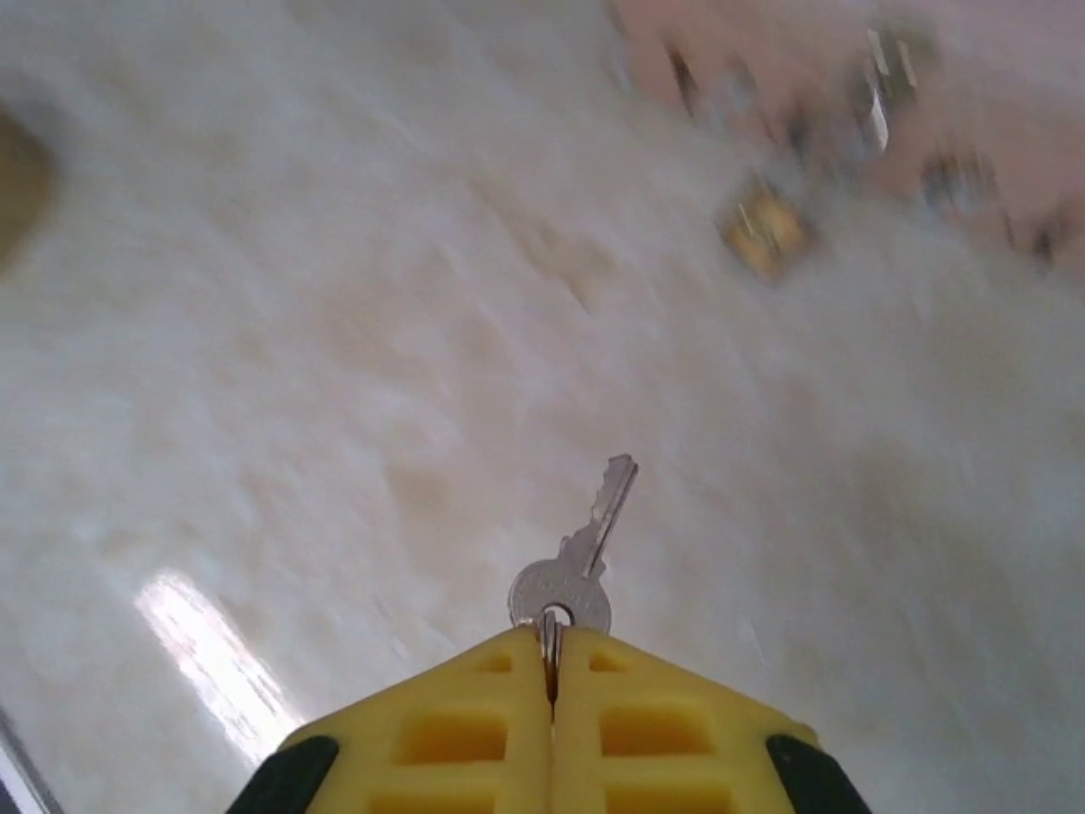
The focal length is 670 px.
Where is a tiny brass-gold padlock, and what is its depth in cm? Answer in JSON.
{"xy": [763, 229], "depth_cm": 26.4}
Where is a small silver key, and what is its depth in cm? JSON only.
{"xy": [575, 551], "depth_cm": 10.6}
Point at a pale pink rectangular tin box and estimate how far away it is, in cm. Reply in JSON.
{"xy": [967, 68], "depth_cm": 21.5}
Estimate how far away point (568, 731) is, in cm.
6.5
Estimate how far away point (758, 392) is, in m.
0.262
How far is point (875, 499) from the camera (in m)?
0.247
